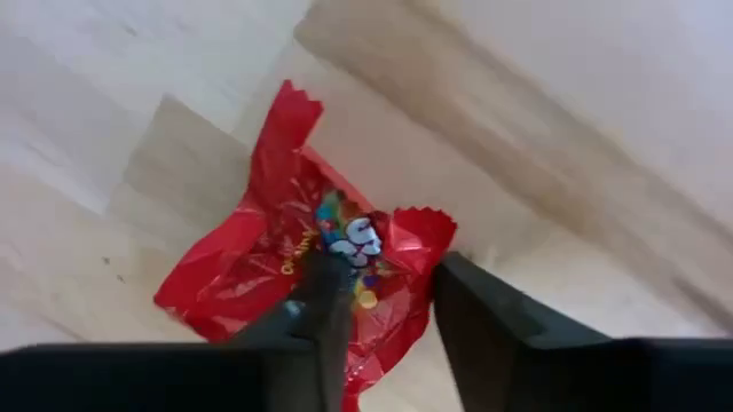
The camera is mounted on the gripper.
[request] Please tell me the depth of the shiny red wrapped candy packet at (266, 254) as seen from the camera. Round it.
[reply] Approximately 4 in
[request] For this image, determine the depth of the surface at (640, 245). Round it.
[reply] Approximately 4 in
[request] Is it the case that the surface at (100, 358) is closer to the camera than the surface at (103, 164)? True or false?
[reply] True
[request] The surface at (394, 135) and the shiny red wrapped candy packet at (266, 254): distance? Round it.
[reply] Approximately 2 in
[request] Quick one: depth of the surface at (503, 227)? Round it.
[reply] Approximately 4 in
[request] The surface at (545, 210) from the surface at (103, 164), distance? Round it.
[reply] Approximately 5 in
